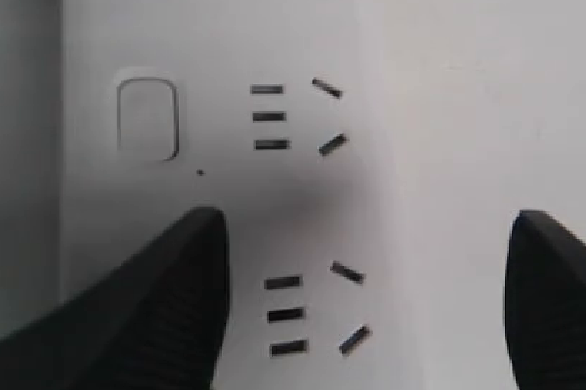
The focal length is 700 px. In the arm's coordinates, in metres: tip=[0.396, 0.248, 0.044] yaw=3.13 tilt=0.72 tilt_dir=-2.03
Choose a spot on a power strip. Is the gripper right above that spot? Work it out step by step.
Power strip: at (216, 85)
Spot straight below the gripper: (311, 298)
Offset right in the image ≈ -0.024 m
Offset up in the image ≈ 0.045 m
Image right, in the arm's axes = (cos(yaw), sin(yaw)) = (cos(3.13), sin(3.13)) = (-1.000, 0.012)
Image up, in the arm's axes = (-sin(yaw), cos(yaw)) = (-0.012, -1.000)
Move = offset right * image right + offset up * image up = -0.024 * (-1.000, 0.012) + 0.045 * (-0.012, -1.000) = (0.023, -0.045) m
Goal = tip + move = (0.396, 0.248) + (0.023, -0.045) = (0.419, 0.203) m
Distance to move = sqrt(0.023^2 + (-0.045)^2) = 0.051 m
Lined up (within 0.02 m)? 0.051 >= 0.02, so no
